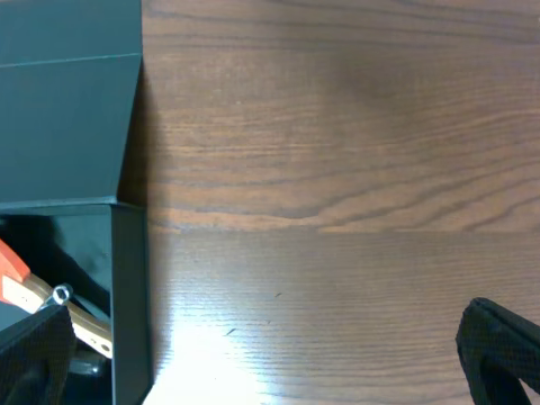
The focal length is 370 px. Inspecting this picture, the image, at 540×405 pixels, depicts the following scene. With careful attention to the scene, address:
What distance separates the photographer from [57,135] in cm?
32.2

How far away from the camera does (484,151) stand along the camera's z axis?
38.1cm

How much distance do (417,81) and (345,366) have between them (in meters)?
0.295

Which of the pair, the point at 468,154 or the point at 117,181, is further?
the point at 468,154

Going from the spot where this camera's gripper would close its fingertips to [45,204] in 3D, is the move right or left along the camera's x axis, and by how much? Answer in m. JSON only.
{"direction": "left", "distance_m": 0.176}

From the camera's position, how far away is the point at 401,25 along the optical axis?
0.389 m

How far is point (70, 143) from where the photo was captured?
1.038 ft

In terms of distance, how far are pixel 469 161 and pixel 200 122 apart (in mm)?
276

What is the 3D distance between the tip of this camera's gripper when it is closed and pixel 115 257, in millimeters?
229

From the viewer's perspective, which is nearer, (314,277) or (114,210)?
(114,210)

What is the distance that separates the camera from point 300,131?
1.242 ft

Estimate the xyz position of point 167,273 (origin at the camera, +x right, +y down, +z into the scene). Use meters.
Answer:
(-0.105, 0.072, 0.364)

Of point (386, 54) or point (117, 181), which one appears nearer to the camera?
point (117, 181)

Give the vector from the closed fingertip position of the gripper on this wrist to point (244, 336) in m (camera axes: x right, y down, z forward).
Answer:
(-0.018, 0.099, 0.267)

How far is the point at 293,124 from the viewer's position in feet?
1.243

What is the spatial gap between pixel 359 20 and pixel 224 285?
30.8 cm

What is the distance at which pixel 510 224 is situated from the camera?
1.231 feet

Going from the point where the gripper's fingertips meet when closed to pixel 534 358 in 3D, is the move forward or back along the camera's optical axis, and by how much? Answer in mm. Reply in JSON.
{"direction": "back", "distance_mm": 24}

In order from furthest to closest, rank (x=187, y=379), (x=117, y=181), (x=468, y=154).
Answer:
(x=468, y=154) > (x=187, y=379) > (x=117, y=181)

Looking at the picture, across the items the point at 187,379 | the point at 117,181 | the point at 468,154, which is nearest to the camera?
the point at 117,181

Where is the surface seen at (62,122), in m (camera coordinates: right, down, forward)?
(-0.197, -0.076, 0.330)

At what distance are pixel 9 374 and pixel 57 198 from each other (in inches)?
10.01

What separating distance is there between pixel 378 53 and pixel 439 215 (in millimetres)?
177

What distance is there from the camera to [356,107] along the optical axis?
0.382 m

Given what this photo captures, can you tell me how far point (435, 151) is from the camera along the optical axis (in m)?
0.380

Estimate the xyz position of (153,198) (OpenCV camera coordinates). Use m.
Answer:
(-0.121, -0.004, 0.370)

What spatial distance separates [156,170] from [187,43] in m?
0.140
